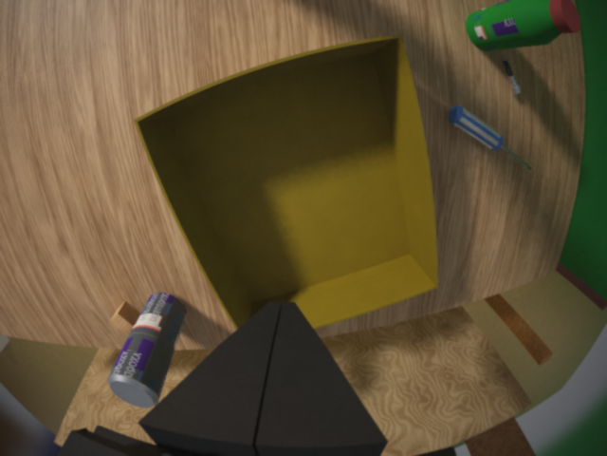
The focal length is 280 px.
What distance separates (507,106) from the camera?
238mm

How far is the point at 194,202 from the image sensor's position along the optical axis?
234mm

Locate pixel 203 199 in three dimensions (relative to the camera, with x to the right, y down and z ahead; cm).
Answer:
(-9.7, -2.7, 25.5)

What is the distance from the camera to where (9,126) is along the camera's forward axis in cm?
18.7

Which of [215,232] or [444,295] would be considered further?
[444,295]

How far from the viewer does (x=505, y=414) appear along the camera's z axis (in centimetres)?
39.4

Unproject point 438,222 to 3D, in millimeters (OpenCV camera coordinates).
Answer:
(155, -6, 291)

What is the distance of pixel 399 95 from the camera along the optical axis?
192 millimetres

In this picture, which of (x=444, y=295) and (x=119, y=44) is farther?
(x=444, y=295)

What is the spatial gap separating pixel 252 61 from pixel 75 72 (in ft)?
0.639

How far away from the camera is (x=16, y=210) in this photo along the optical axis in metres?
0.232

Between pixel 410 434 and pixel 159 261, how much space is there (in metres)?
0.562

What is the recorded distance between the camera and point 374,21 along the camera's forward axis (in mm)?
200

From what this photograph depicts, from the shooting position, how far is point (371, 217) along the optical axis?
0.278 m

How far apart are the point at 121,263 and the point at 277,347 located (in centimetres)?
29.3

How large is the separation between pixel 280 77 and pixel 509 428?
1910mm

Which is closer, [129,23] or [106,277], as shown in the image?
[129,23]

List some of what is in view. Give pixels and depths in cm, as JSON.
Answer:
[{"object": "can", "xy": [148, 351], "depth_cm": 21.5}, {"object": "cube", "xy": [125, 317], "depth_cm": 28.4}, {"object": "bolt", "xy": [511, 77], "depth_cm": 21.5}, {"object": "bottle", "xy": [522, 24], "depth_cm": 13.1}, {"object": "screwdriver", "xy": [479, 130], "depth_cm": 22.8}, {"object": "bin", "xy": [303, 181], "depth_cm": 25.7}]
